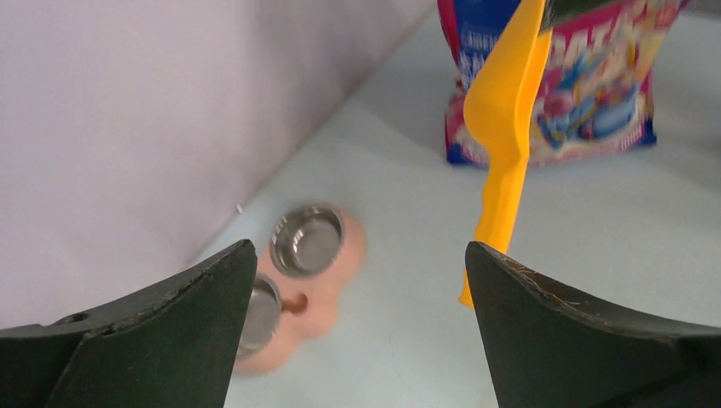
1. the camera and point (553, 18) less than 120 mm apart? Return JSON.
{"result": false}
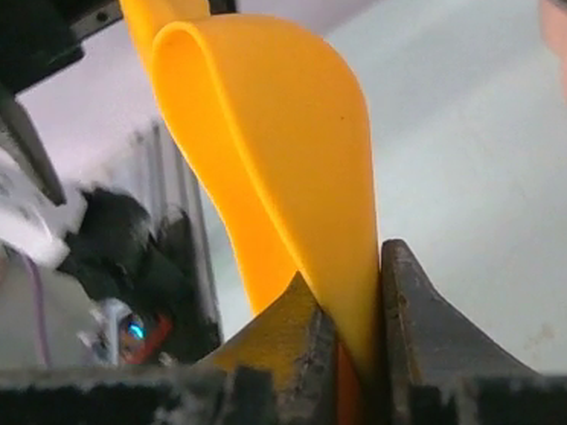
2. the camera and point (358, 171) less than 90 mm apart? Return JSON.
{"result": false}
